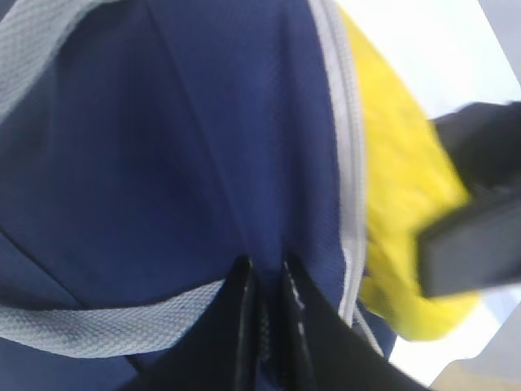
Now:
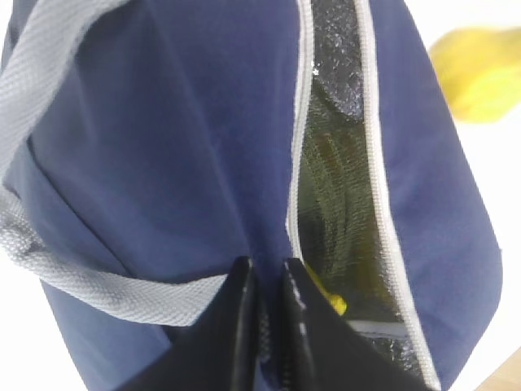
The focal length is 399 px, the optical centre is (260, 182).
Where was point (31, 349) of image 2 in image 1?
out of view
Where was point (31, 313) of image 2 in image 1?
out of view
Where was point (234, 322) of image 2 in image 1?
on the gripper
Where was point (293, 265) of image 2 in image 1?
on the gripper
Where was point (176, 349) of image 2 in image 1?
on the gripper
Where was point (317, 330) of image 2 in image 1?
on the gripper
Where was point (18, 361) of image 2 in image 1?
out of view
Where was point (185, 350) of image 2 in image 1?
on the gripper
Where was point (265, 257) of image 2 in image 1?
moved
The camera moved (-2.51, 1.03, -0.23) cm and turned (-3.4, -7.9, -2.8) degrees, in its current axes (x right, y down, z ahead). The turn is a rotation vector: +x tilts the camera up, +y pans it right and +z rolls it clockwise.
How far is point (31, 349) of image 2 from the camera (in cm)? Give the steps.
Same point in image 1: out of view, so can't triangulate
Depth by eye ~ 27.8 cm
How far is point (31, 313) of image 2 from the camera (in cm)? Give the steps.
Same point in image 1: out of view, so can't triangulate
Depth by eye ~ 28.1 cm
